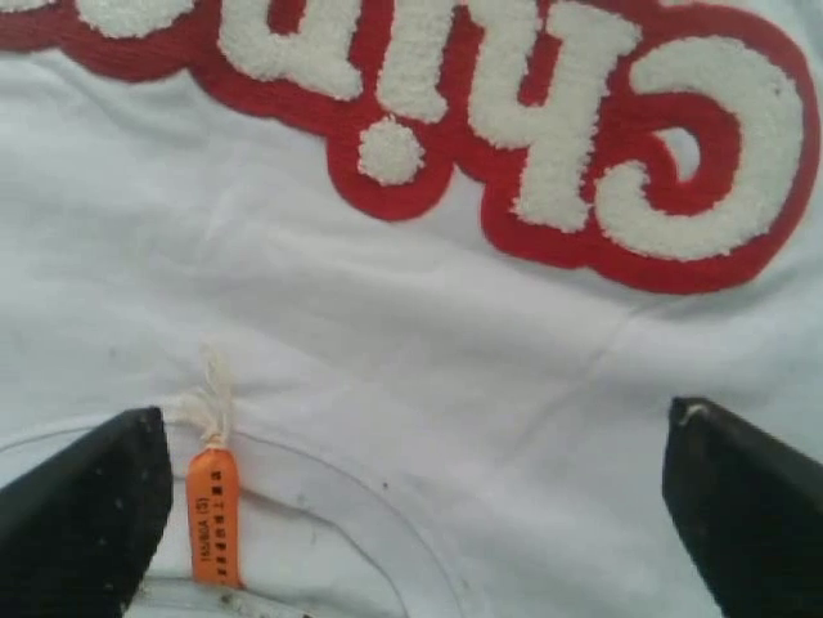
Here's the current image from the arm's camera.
Tap the lettering at pixel <540, 116> on its right side, camera view. Does the lettering at pixel <540, 116> end up closer or farther, relative to the tag at pixel <215, 515>? closer
Rotate this image 180 degrees: would the tag at pixel <215, 515> then appear lower than the lettering at pixel <540, 116>? no
If a laser pointer's dot moved from the lettering at pixel <540, 116> to the tag at pixel <215, 515> on a screen displaying this picture, would it travel left or right? left
